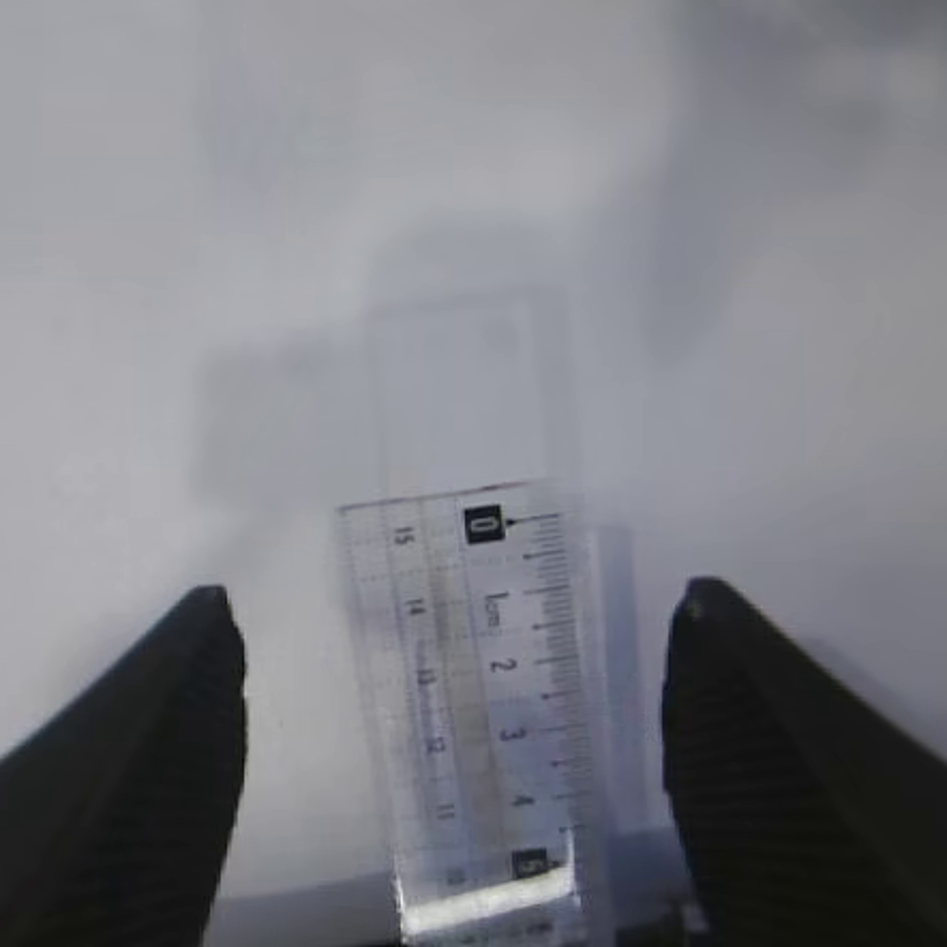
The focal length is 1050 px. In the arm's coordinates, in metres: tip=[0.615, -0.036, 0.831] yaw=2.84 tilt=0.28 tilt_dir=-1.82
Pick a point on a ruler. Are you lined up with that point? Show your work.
Ruler: pixel (461, 577)
Spot straight below the gripper: (446, 555)
Offset right in the picture: about 0.002 m
Offset up in the picture: about -0.004 m
Picture right, in the arm's axes = (cos(yaw), sin(yaw)) = (cos(2.84), sin(2.84)) = (-0.955, 0.297)
Picture up, in the arm's axes = (-sin(yaw), cos(yaw)) = (-0.297, -0.955)
Move = offset right * picture right + offset up * picture up = 0.002 * (-0.955, 0.297) + (-0.004) * (-0.297, -0.955) = (-0.001, 0.004) m
Goal = tip + move = (0.615, -0.036) + (-0.001, 0.004) = (0.614, -0.032) m
Length of the move = sqrt((-0.001)^2 + 0.004^2) = 0.004 m
Lined up (within 0.02 m)? 0.004 < 0.02, so yes
